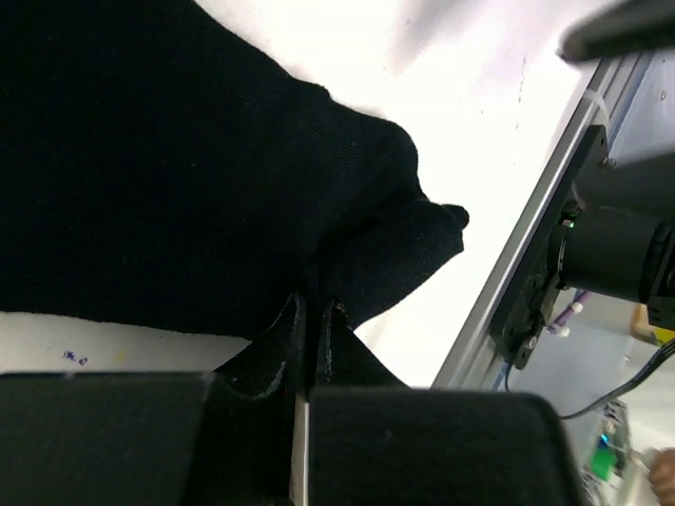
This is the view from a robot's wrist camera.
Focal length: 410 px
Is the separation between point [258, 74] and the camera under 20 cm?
Yes.
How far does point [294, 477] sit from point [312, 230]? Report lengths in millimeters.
82
